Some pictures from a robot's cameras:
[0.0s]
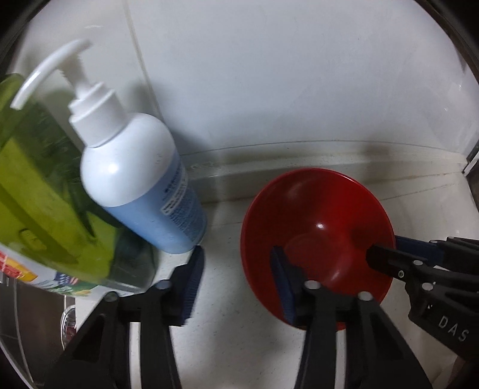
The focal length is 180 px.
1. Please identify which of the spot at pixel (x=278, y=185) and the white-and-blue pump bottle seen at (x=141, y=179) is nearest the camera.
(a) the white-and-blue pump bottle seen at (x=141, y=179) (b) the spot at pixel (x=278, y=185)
a
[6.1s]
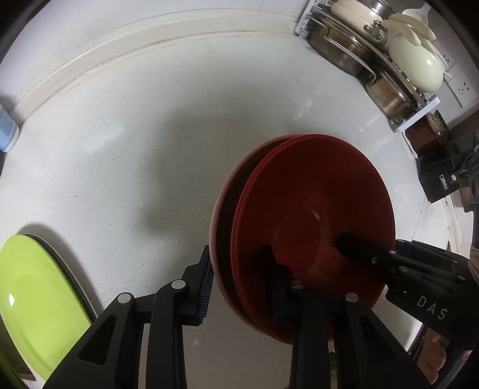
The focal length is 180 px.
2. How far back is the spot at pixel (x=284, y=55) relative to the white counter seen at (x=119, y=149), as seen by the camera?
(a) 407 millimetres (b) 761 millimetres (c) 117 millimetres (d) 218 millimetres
c
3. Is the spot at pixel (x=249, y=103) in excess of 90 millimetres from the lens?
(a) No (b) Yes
b
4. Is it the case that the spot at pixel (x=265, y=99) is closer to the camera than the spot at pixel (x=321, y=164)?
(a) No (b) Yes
a
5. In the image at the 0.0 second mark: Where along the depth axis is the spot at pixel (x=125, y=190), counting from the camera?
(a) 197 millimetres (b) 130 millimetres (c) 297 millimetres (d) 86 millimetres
d
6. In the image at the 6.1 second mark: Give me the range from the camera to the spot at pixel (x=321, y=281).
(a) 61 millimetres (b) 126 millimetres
b
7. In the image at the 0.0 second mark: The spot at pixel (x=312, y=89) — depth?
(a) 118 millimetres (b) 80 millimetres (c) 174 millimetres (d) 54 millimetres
a
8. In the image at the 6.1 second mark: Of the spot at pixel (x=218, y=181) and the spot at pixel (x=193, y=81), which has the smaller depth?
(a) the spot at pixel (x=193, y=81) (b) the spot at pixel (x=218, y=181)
b
